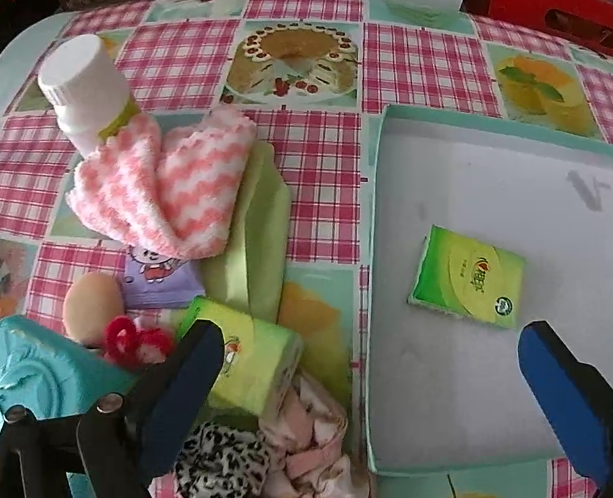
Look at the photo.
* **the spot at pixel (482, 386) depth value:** 0.195 m
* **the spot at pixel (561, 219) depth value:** 0.234 m
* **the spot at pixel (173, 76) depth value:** 0.302 m
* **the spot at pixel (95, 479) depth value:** 0.052 m
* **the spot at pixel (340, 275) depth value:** 0.229 m
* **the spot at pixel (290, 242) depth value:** 0.238 m
